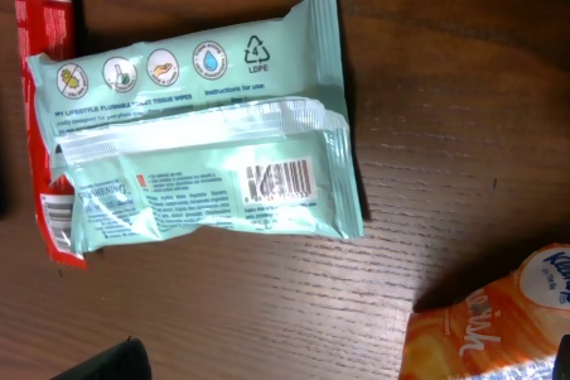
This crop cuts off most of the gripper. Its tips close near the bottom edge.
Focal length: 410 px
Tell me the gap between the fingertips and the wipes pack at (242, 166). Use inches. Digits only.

3.5

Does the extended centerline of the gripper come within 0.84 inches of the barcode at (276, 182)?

nope

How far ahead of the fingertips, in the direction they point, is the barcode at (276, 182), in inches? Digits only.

2.9

